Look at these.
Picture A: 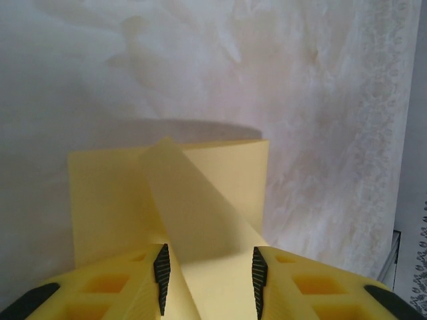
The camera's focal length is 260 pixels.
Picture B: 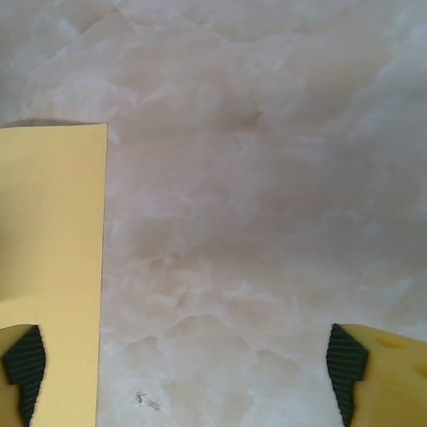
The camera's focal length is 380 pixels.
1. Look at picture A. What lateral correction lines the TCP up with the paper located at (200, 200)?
0.4 centimetres to the left
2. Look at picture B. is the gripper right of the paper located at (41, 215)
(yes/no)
yes
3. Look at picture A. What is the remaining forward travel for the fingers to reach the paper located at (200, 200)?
1.6 centimetres
